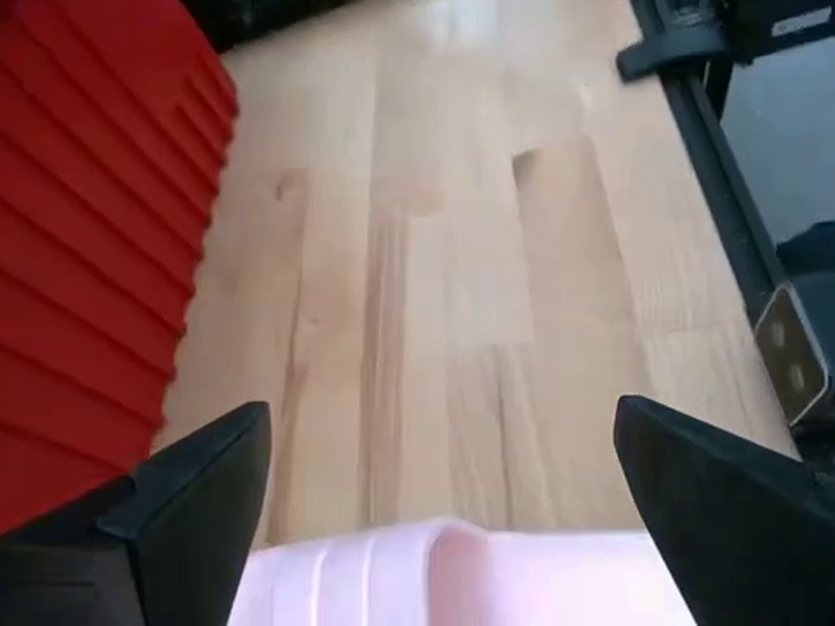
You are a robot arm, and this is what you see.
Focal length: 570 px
Q: Lining up with the pink slide — what's the left/right and up/down move for the gripper? Reply in plain English.
A: Adjust 1.7 centimeters to the right and 10.3 centimeters down.
